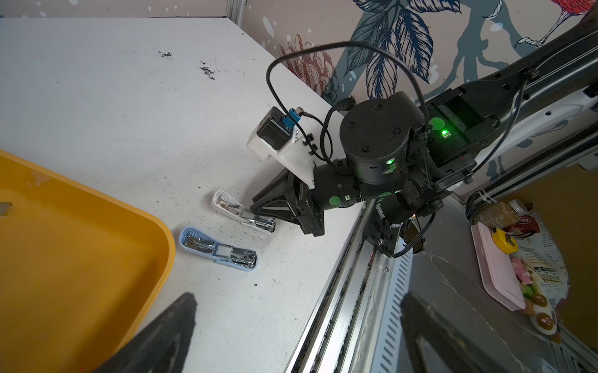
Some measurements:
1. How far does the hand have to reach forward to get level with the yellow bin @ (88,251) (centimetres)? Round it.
The yellow bin @ (88,251) is 13 cm ahead.
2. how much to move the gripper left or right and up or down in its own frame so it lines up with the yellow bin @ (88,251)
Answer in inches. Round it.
Go 9 in left and 4 in down.
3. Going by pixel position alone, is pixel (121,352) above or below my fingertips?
In the picture, pixel (121,352) is below the fingertips.
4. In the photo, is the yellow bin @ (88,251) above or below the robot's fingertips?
The yellow bin @ (88,251) appears above the robot's fingertips in the photo.
